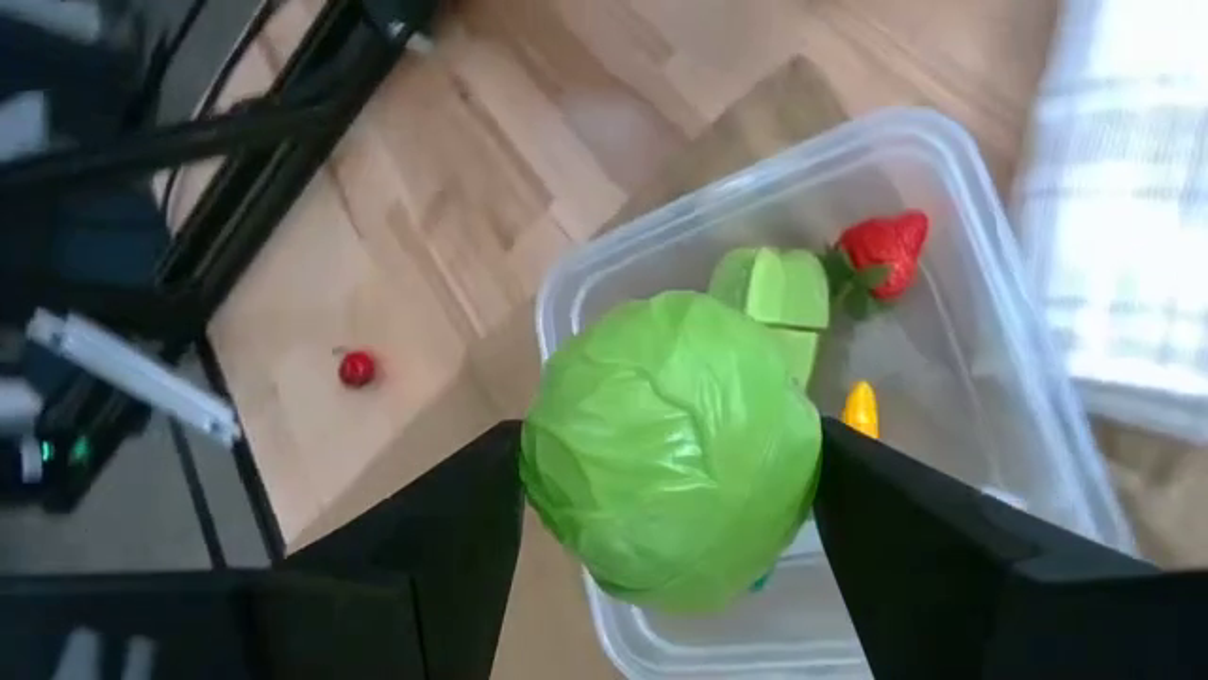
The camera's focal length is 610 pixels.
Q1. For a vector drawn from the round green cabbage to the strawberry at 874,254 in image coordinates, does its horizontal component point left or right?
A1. right

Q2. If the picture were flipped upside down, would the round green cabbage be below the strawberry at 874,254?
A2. no

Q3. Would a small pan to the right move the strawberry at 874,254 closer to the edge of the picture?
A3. no

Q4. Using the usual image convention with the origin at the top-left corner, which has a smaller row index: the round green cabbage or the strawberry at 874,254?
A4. the strawberry

